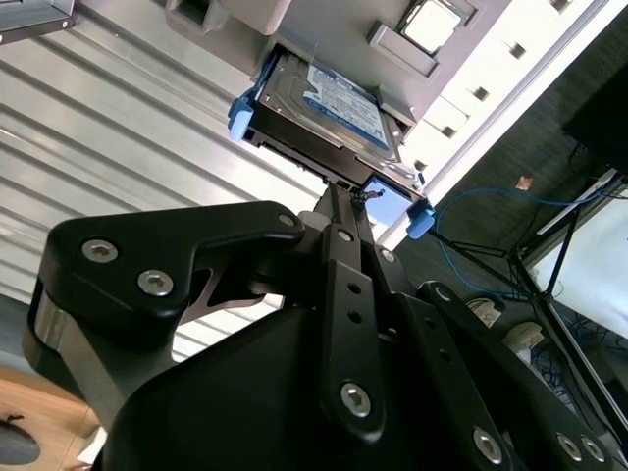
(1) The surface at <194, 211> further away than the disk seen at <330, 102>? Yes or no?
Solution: no
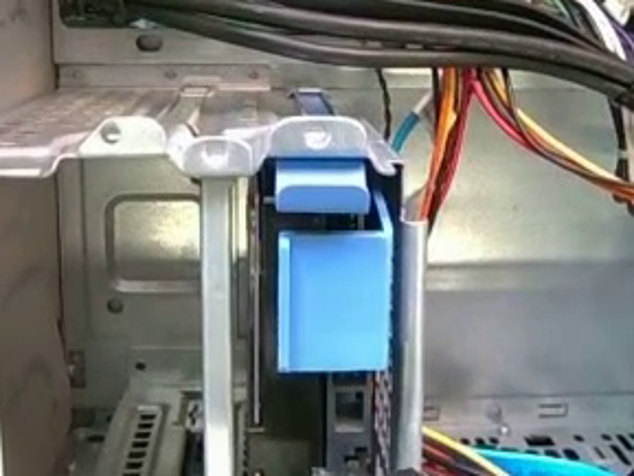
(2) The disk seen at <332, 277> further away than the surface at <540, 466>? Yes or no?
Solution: no
